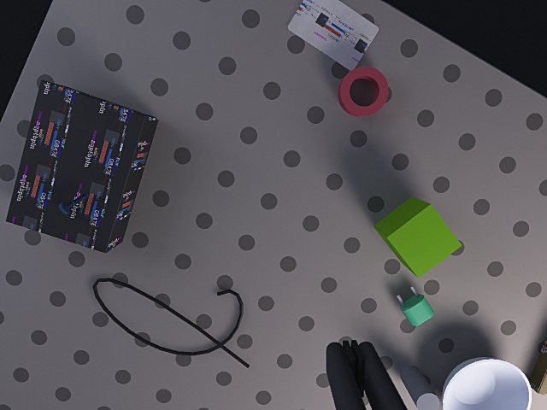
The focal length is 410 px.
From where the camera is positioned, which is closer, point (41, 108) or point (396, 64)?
point (41, 108)

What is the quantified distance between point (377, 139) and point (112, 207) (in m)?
0.297

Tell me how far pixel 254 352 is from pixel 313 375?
0.261 ft

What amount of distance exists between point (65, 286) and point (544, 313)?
0.581 metres

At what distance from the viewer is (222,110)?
0.456m

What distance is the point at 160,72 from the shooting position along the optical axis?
44.9 centimetres

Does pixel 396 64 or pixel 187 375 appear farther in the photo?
pixel 187 375

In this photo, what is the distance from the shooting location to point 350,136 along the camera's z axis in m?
0.463

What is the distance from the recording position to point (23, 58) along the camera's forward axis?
124.0 cm

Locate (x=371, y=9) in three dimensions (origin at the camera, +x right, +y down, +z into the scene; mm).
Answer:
(106, -211, 442)

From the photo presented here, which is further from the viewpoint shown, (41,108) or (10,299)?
(10,299)

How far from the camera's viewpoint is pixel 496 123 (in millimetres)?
463

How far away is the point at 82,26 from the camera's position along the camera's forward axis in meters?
0.440

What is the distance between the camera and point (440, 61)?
0.451 metres

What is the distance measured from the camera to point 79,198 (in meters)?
0.409

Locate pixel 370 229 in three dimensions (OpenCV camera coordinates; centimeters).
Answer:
(11.4, 2.9, 48.0)

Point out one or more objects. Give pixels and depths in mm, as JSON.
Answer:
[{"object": "cylinder", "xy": [419, 389], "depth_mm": 463}, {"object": "block", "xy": [417, 236], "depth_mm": 424}, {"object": "bolt", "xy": [67, 207], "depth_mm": 411}, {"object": "card", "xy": [333, 30], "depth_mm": 444}, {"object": "box", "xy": [79, 164], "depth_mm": 412}, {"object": "charger", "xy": [415, 308], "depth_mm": 476}]

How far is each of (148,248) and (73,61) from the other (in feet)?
0.729
